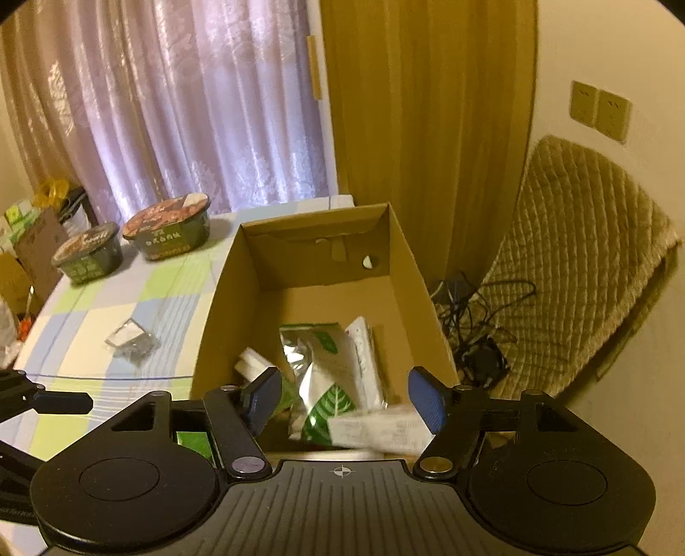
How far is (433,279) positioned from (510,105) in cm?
55.7

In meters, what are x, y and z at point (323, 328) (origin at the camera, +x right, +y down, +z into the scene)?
(-0.023, 0.039, 0.395)

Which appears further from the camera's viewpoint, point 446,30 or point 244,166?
point 244,166

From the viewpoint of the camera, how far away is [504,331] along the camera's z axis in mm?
759

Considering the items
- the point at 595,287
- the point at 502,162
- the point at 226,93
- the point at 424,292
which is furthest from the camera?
the point at 226,93

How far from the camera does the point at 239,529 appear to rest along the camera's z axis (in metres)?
0.038

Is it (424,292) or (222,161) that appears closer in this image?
(424,292)

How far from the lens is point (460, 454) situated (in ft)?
0.195

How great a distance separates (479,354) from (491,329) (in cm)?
10.0

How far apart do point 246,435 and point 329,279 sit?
43.3 cm

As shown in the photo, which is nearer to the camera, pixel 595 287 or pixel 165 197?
pixel 595 287

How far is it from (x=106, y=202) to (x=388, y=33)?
66.15 inches

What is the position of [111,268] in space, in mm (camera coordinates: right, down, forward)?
(-533, -65, 603)

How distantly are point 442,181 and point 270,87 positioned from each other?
981mm

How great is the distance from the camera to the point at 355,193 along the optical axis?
2.404ft

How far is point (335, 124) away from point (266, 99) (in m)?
0.875

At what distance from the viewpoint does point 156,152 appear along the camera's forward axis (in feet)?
4.168

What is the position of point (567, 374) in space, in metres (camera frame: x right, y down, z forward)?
(0.449, 0.155, 0.508)

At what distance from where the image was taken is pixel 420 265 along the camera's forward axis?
0.905 meters

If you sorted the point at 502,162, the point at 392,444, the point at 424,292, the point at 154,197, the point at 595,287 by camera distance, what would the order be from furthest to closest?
1. the point at 154,197
2. the point at 502,162
3. the point at 595,287
4. the point at 424,292
5. the point at 392,444

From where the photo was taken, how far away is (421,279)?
0.987ft

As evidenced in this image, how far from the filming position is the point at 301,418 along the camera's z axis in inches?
11.22

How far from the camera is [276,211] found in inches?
27.71
